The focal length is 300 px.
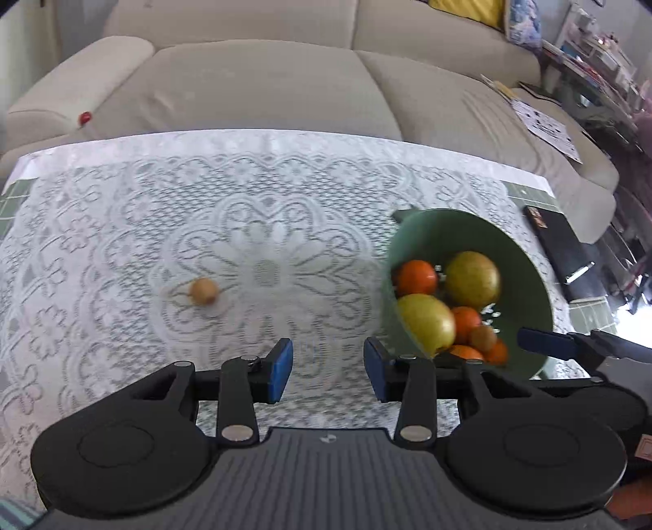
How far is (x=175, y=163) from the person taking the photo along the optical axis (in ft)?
1.30

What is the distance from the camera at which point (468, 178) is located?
0.50m

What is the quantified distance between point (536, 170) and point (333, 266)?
703 millimetres

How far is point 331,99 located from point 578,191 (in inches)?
33.08

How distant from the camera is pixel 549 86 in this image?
1.04m

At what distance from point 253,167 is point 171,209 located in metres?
0.13

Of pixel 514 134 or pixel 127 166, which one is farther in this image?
pixel 514 134

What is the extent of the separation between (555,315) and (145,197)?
61.2cm

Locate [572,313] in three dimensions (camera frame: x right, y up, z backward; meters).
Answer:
(0.395, -0.066, -0.370)

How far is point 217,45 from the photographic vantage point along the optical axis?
71.9 centimetres

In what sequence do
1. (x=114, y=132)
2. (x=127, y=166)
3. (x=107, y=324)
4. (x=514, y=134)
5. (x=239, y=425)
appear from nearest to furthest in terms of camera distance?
(x=239, y=425) < (x=107, y=324) < (x=127, y=166) < (x=114, y=132) < (x=514, y=134)

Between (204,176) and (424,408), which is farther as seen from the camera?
(204,176)

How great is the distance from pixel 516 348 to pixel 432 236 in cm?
16.0

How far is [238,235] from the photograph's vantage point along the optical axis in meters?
0.34

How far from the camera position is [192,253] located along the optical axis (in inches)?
12.48

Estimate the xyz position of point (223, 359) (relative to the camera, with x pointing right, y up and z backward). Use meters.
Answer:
(-0.096, -0.080, -0.262)

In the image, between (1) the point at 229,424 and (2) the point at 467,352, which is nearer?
(1) the point at 229,424

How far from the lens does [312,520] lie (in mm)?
38

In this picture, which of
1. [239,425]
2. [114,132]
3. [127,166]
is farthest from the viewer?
[114,132]

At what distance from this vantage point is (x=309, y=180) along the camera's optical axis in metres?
0.41

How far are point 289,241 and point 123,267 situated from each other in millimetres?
200

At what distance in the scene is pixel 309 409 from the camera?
0.826 feet

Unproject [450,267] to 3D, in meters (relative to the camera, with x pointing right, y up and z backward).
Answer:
(0.137, 0.006, -0.321)
